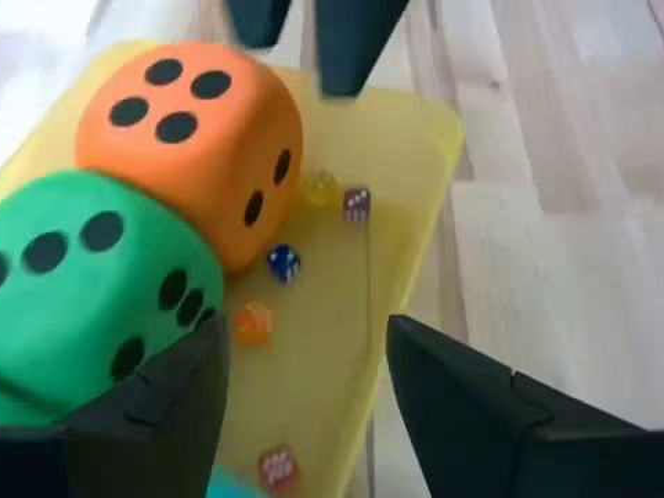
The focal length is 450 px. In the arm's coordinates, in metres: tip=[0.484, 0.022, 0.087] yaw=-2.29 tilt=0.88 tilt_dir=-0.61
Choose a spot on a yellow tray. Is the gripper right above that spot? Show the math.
Yellow tray: at (329, 353)
Spot straight below the gripper: (325, 410)
Gap right in the picture ≈ 0.004 m
Gap up in the picture ≈ 0.025 m
Picture right, in the arm's axes = (cos(yaw), sin(yaw)) = (cos(-2.29), sin(-2.29)) = (-0.659, -0.752)
Picture up, in the arm's axes = (-sin(yaw), cos(yaw)) = (0.752, -0.659)
Move = gap right × picture right + gap up × picture up = 0.004 × (-0.659, -0.752) + 0.025 × (0.752, -0.659) = (0.016, -0.019) m
New position = tip + move = (0.484, 0.022) + (0.016, -0.019) = (0.500, 0.003) m
Length of the move = √(0.016² + (-0.019)²) = 0.025 m
Lined up (within 0.02 m)? 0.025 ≥ 0.02, so no
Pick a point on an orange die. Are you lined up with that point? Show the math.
Orange die: at (188, 130)
Spot straight below the gripper: (325, 410)
Gap right in the picture ≈ -0.044 m
Gap up in the picture ≈ 0.089 m
Picture right, in the arm's axes = (cos(yaw), sin(yaw)) = (cos(-2.29), sin(-2.29)) = (-0.659, -0.752)
Picture up, in the arm's axes = (-sin(yaw), cos(yaw)) = (0.752, -0.659)
Move = gap right × picture right + gap up × picture up = -0.044 × (-0.659, -0.752) + 0.089 × (0.752, -0.659) = (0.096, -0.026) m
New position = tip + move = (0.484, 0.022) + (0.096, -0.026) = (0.580, -0.004) m
Length of the move = √(0.096² + (-0.026)²) = 0.099 m
Lined up (within 0.02 m)? 0.099 ≥ 0.02, so no
